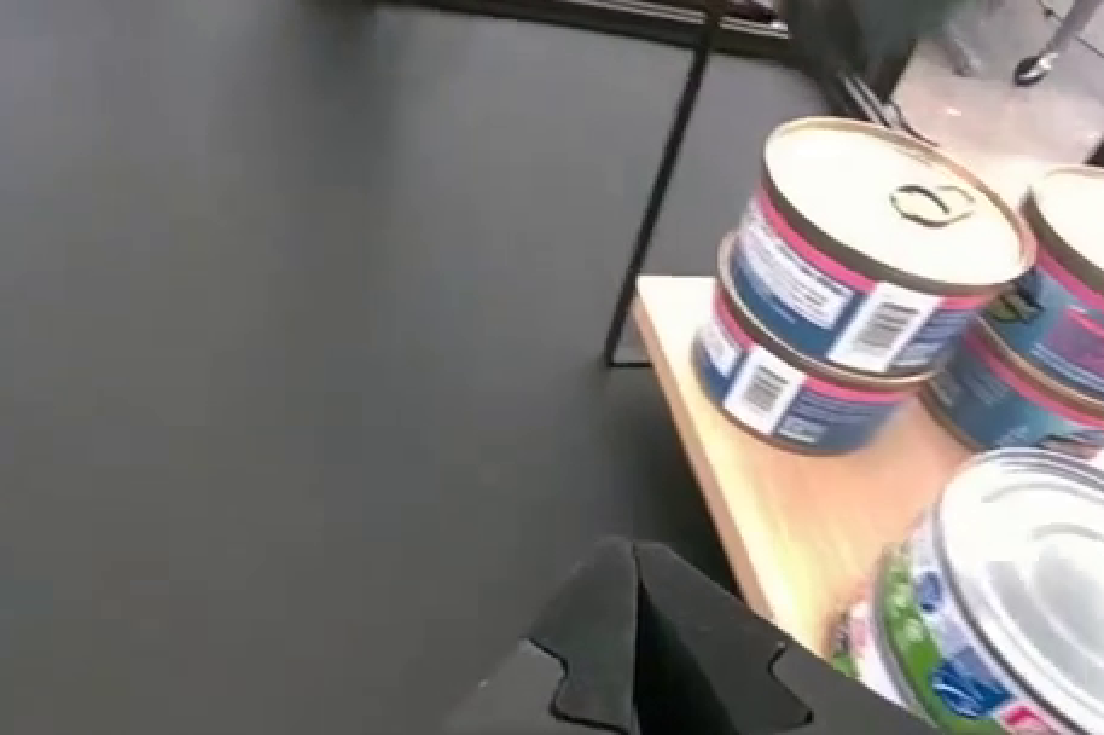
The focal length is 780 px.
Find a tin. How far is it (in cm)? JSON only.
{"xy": [880, 250], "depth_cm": 23.1}
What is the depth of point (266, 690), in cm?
23.4
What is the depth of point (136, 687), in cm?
22.6
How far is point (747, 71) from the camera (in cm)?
62.2
